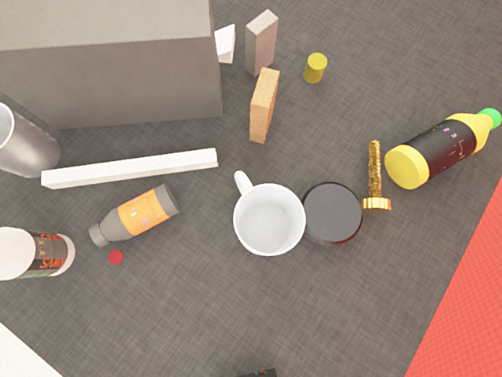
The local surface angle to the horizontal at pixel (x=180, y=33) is 1°.
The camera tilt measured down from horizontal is 76°.
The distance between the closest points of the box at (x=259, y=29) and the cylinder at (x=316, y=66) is 5.4 cm.
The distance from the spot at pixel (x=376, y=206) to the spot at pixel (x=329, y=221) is 6.7 cm.
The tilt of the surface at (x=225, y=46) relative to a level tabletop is 31°.
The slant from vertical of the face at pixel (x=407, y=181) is 0°.
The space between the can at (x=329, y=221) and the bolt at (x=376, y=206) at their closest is 0.4 cm.
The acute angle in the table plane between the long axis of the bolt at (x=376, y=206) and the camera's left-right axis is 85°.
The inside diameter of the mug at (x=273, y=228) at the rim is 7.4 cm.
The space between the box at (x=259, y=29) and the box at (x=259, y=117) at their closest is 6.1 cm.
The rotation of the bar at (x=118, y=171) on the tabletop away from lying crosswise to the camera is 9°.
